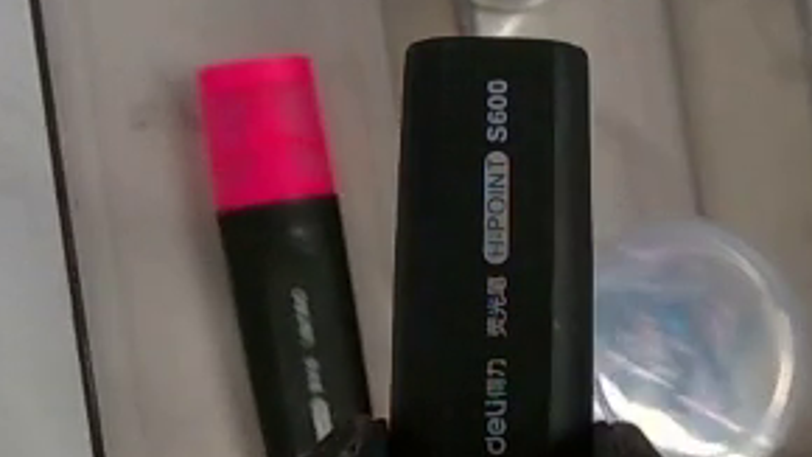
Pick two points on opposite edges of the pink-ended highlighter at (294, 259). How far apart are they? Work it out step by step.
Real span ≈ 2.4 cm
Endpoints: (232, 270), (342, 251)
Span in the image = √((342 - 232)² + (270 - 251)²) = 112 px
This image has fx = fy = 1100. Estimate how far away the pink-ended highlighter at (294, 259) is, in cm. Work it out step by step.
Depth = focal length · real span / span in the image = 1100 · 2.4 / 112 = 23.6 cm
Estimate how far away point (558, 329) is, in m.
0.136
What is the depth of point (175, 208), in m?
0.248
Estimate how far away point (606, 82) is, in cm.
28.7
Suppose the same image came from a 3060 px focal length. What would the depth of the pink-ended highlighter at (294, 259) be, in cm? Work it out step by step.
Depth = focal length · real span / span in the image = 3060 · 2.4 / 112 = 65.6 cm
